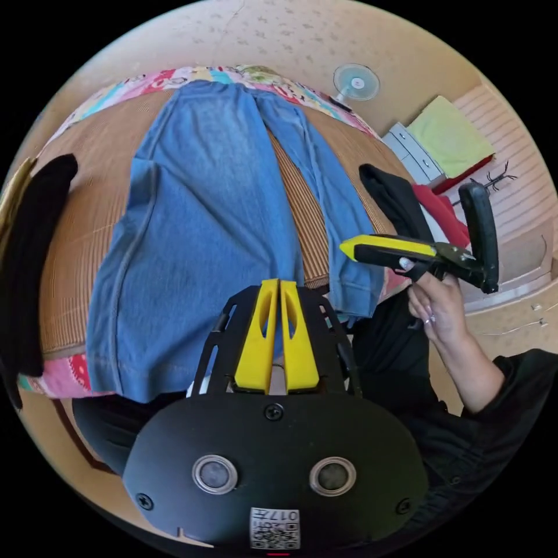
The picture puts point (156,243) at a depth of 15.4 centimetres.
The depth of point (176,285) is 15.4 centimetres.
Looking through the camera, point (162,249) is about 15.6 centimetres away.
